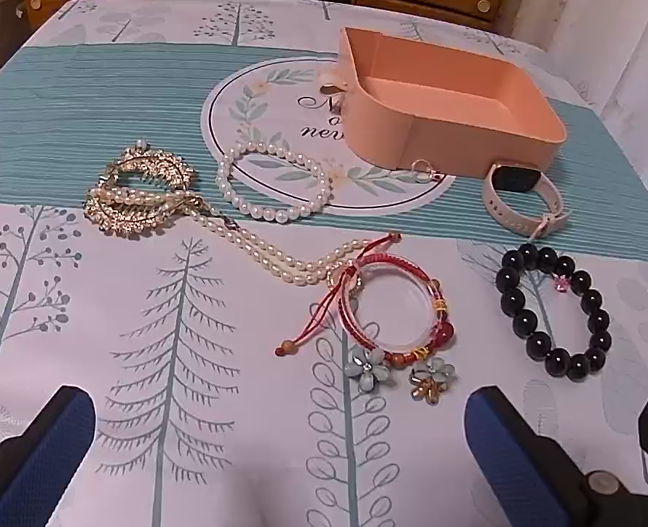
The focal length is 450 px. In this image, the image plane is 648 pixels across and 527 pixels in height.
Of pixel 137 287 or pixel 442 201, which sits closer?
pixel 137 287

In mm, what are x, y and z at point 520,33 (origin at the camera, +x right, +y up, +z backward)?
(432, 486, -804)

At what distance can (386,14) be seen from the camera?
50.2cm

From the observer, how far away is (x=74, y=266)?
22.3cm

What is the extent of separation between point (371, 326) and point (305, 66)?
0.264 m

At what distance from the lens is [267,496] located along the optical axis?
0.569ft

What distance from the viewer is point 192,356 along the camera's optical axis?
20.7 centimetres

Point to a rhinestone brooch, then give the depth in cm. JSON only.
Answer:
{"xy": [140, 192], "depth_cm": 25.9}

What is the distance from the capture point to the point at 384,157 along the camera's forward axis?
303 millimetres

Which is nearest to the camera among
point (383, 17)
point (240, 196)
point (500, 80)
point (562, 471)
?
point (562, 471)

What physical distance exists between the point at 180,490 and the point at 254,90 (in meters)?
0.301

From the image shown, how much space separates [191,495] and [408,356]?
0.123m

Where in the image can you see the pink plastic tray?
[446,116]

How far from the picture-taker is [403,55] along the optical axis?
36.8cm

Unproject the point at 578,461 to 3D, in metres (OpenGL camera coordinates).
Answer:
(0.142, -0.108, -0.201)

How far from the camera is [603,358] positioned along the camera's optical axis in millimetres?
229

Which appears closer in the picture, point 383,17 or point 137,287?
point 137,287

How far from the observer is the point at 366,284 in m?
0.249

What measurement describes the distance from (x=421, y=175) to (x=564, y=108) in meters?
0.264
